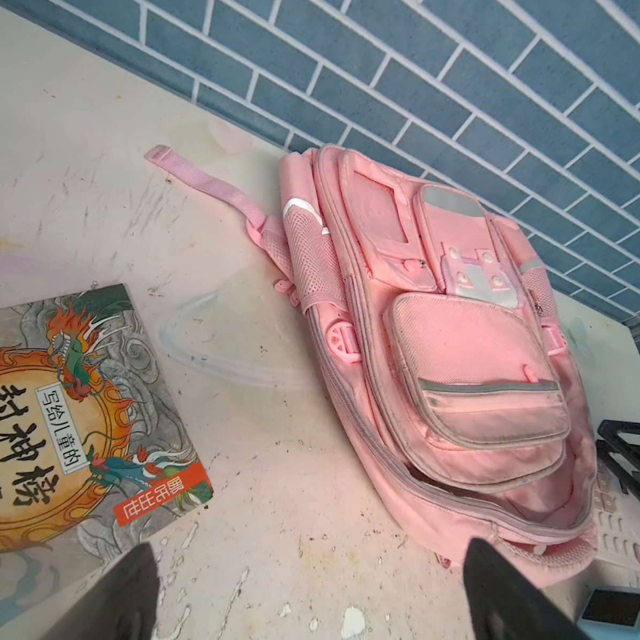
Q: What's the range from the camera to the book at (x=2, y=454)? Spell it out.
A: Twenty-two centimetres.
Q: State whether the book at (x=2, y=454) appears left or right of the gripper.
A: Left.
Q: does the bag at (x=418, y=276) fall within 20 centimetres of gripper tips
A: No.
